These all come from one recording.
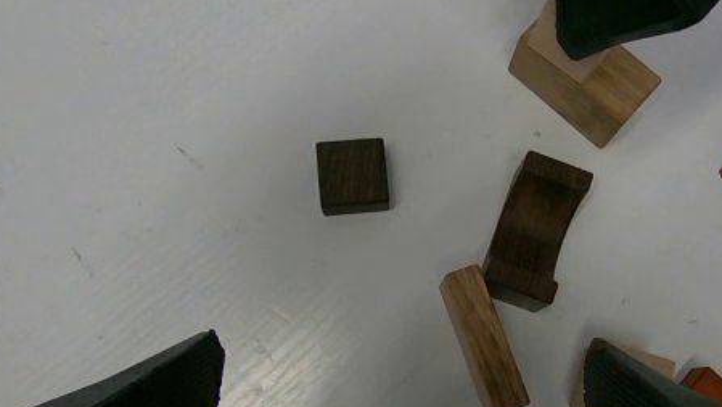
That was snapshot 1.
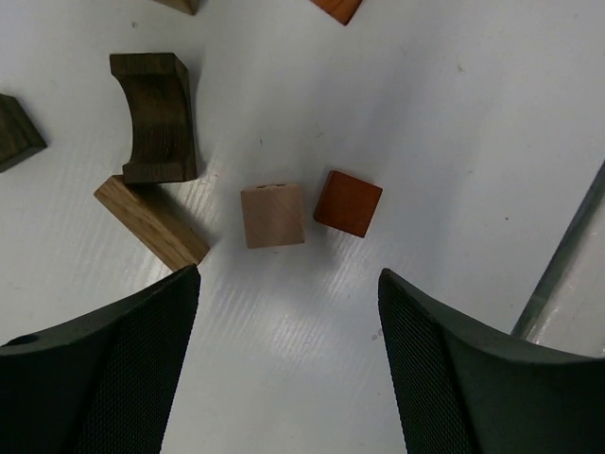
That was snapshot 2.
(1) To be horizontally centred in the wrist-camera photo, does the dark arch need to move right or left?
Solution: Right.
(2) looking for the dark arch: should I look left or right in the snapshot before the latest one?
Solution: Right.
